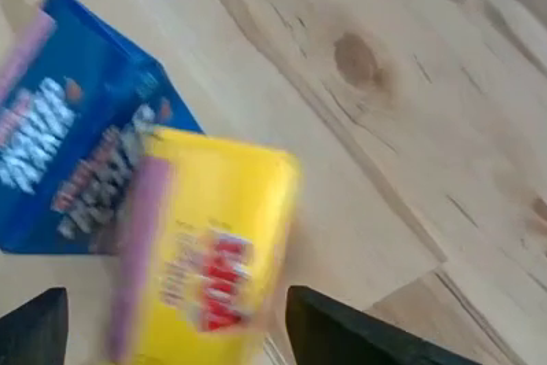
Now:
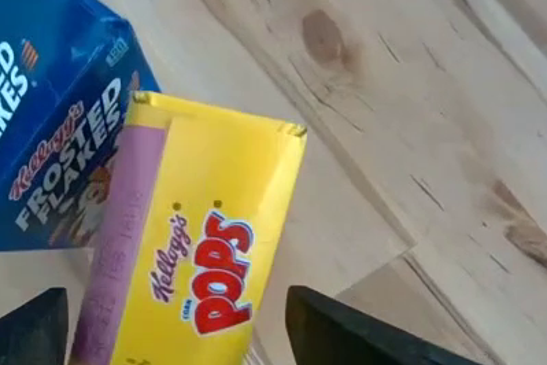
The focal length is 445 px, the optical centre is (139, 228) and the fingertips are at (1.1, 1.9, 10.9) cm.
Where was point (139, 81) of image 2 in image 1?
[170, 108]
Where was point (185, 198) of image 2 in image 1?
[191, 219]
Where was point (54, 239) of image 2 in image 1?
[96, 246]
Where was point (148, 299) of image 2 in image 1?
[159, 304]
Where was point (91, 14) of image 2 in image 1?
[124, 57]
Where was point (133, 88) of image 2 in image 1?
[162, 116]
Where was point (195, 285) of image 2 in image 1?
[200, 292]
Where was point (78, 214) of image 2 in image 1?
[118, 225]
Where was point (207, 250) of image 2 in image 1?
[211, 263]
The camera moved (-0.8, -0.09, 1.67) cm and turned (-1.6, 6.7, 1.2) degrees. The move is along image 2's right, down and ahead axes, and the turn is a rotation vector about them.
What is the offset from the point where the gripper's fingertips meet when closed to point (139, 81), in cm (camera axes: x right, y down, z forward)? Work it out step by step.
In image 1: (170, 108)
Lens distortion: small
Corrected for the turn = (170, 108) rotated by (1.6, -6.7, -1.2) degrees = (115, 95)
Disparity in x = 115 − 139 = -24 px
Pixels from centre = 115 − 139 = -24 px
Depth = (focal length × move right − pixels from centre × move ahead) ÷ disparity = (445 × (-0.8) − (-24) × 1.67) ÷ (-24) = (-356 − (-40.08)) ÷ (-24) = -315.92 ÷ (-24) = 13.2 cm
Right of the camera = (x − centre x) × depth ÷ focal length = (139 − 139) × 13.2 ÷ 445 = 0.0 cm
Down from the camera = (y − centre y) × depth ÷ focal length = (81 − 228) × 13.2 ÷ 445 = -4.4 cm
Offset = (right, down, depth) − fingertips = (0.0, -4.4, 13.2) − (1.1, 1.9, 10.9) = (-1.1, -6.3, 2.3) cm
Between the fingers? no
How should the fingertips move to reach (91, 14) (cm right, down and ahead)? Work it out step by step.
In image 1: (124, 57)
Lens distortion: small
Corrected for the turn = (124, 57) rotated by (1.6, -6.7, -1.2) degrees = (67, 41)
Disparity in y = 41 − 14 = 27 px
Pixels from centre = 41 − 228 = -187 px
Depth = (focal length × move down − pixels from centre × move ahead) ÷ disparity = (445 × (-0.09) − (-187) × 1.67) ÷ 27 = (-40.05 − (-312.29)) ÷ 27 = 272.24 ÷ 27 = 10.1 cm
Right of the camera = (x − centre x) × depth ÷ focal length = (91 − 139) × 10.1 ÷ 445 = -1.1 cm
Down from the camera = (y − centre y) × depth ÷ focal length = (14 − 228) × 10.1 ÷ 445 = -4.9 cm
Offset = (right, down, depth) − fingertips = (-1.1, -4.9, 10.1) − (1.1, 1.9, 10.9) = (-2.2, -6.8, -0.8) cm
Between the fingers? no
